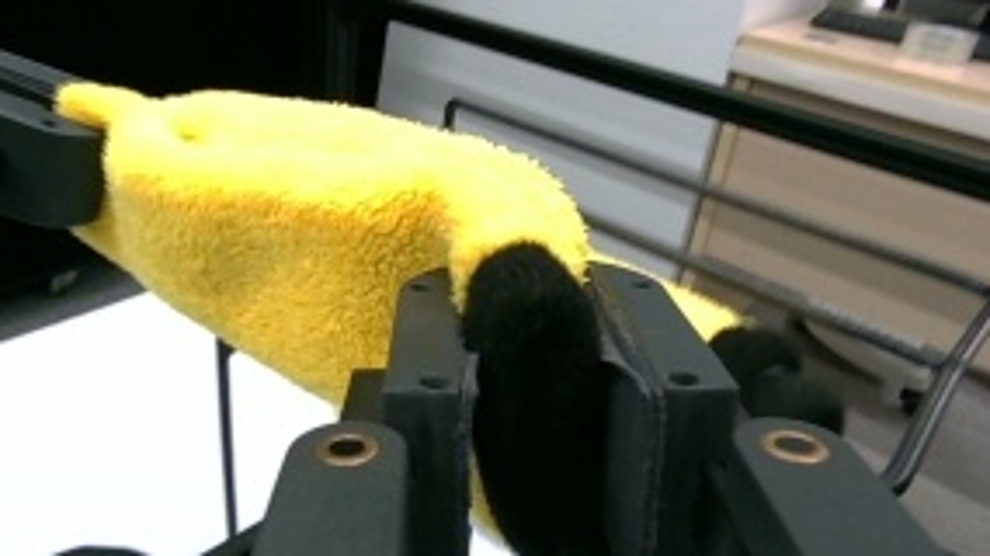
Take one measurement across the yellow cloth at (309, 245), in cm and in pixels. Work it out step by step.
Physical size ≈ 5.9 cm
Endpoints: (278, 370), (344, 107)
Size in pixels = sqrt((344 - 278)^2 + (370 - 107)^2) = 271 px
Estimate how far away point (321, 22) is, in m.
1.484
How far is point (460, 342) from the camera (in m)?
0.084
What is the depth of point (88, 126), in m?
0.157
